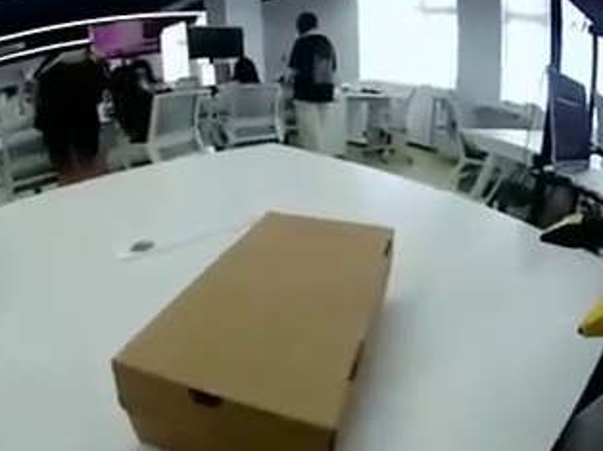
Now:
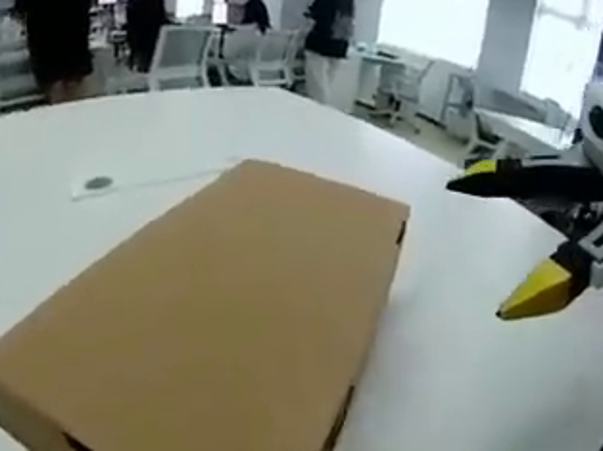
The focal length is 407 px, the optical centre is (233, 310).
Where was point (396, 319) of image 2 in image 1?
[399, 318]
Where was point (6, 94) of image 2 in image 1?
[18, 174]
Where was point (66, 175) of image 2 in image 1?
[107, 242]
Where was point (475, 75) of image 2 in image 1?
[455, 95]
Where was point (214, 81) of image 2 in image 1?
[211, 143]
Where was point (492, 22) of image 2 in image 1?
[463, 38]
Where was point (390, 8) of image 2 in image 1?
[366, 44]
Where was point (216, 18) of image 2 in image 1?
[204, 80]
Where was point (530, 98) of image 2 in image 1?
[511, 107]
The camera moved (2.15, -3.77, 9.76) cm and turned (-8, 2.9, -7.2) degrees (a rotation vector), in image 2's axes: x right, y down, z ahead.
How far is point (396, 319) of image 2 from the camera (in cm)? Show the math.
Match in image 1: (399, 318)
Lens distortion: too large to triangulate
Depth by eye: about 34.4 cm
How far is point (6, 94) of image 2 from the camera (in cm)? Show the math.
Match in image 1: (18, 174)
Lens distortion: too large to triangulate
Depth by eye: about 237.4 cm
